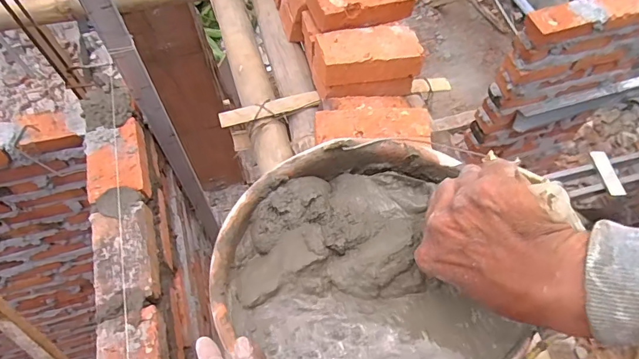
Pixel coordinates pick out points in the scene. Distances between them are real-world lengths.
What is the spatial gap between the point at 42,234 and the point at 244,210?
105.7 cm

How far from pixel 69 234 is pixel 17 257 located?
0.172 metres

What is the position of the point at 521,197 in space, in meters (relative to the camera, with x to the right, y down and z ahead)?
(0.130, 0.012, 0.285)

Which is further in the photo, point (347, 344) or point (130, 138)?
point (130, 138)

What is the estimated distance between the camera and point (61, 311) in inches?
68.33

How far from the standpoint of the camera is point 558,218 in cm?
27.9

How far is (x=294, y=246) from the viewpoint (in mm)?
387

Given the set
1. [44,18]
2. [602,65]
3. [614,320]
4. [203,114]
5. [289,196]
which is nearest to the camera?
[614,320]

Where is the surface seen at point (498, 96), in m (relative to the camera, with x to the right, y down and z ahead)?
(0.559, -0.259, 1.371)

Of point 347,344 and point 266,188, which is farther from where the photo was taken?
point 266,188

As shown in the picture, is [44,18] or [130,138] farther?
[44,18]

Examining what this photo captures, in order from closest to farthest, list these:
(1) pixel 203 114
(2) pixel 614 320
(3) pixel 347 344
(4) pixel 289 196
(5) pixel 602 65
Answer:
1. (2) pixel 614 320
2. (3) pixel 347 344
3. (4) pixel 289 196
4. (5) pixel 602 65
5. (1) pixel 203 114

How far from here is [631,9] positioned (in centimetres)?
114.0

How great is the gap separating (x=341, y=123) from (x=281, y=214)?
0.719ft

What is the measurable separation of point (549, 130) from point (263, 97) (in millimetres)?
1263

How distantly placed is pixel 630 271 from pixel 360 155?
10.13 inches

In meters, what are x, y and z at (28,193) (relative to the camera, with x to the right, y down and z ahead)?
(-0.693, 0.034, 1.049)

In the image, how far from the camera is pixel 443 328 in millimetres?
363

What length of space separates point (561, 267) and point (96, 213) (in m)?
0.607

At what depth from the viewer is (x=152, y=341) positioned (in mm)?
548

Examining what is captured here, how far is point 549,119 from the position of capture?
5.003ft

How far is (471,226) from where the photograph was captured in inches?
11.75

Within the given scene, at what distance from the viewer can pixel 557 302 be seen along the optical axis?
0.259 metres
